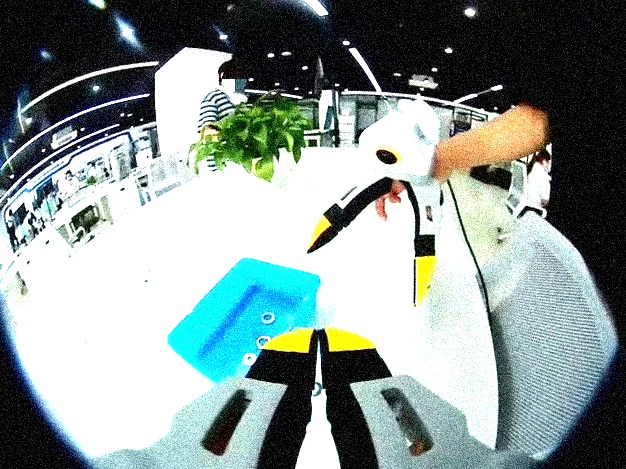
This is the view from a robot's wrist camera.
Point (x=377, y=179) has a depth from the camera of 23.0cm.
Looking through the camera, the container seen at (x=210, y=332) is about 21.8cm away.
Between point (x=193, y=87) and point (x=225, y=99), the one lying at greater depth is point (x=193, y=87).
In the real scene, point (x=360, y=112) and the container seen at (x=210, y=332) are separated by 638.2cm, point to point.
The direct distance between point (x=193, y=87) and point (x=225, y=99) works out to 194.7cm.
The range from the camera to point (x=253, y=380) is 5.5cm.
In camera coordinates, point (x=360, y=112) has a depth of 521.7cm.
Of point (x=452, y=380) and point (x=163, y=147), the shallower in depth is point (x=452, y=380).
